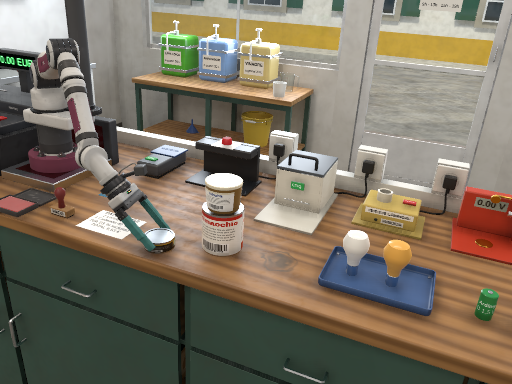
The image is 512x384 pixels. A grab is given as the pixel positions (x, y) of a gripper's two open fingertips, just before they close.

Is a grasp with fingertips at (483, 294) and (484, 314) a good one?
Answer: Yes

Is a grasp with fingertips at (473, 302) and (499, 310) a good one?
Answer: Yes

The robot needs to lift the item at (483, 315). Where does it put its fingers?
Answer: [[472, 299], [501, 310]]

